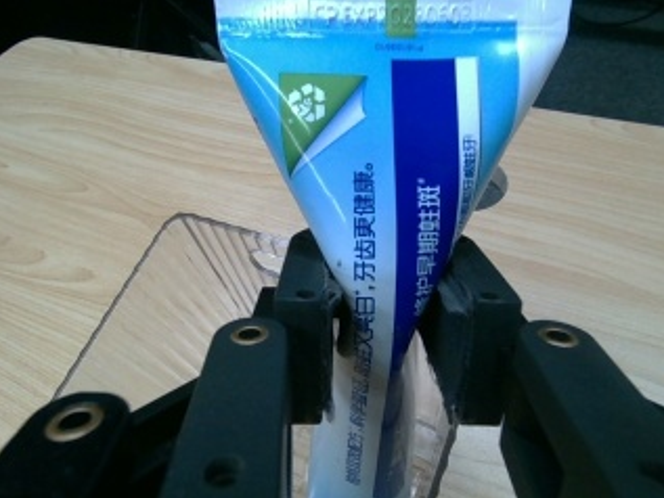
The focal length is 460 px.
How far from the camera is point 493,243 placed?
0.264 m

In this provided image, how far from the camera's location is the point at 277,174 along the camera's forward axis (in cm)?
32.9

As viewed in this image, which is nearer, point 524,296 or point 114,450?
point 114,450

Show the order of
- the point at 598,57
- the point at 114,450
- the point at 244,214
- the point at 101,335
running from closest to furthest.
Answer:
the point at 114,450 → the point at 101,335 → the point at 244,214 → the point at 598,57

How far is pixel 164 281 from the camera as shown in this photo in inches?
11.45

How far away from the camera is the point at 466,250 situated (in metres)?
0.093

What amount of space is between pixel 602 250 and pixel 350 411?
217 millimetres

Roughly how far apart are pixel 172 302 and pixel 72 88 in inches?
11.84

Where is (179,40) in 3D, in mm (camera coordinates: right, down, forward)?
(-473, -647, 1415)

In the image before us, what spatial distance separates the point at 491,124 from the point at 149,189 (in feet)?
1.034

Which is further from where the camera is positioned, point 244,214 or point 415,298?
point 244,214

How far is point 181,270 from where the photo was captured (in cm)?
29.3

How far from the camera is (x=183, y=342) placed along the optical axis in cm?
26.3

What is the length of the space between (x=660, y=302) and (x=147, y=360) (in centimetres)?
27.6

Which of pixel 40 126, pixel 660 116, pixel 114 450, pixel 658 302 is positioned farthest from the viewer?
pixel 660 116

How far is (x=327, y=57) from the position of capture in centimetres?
7.4

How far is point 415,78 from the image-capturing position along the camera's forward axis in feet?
0.241

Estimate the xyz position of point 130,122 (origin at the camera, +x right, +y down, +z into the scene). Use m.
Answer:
(-0.175, -0.111, 0.399)

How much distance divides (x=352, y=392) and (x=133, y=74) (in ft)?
1.490

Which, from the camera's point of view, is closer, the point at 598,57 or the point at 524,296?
the point at 524,296

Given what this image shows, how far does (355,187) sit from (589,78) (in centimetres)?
144.1

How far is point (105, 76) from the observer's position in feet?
1.484

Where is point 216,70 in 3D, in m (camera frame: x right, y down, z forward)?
(-0.107, -0.167, 0.425)
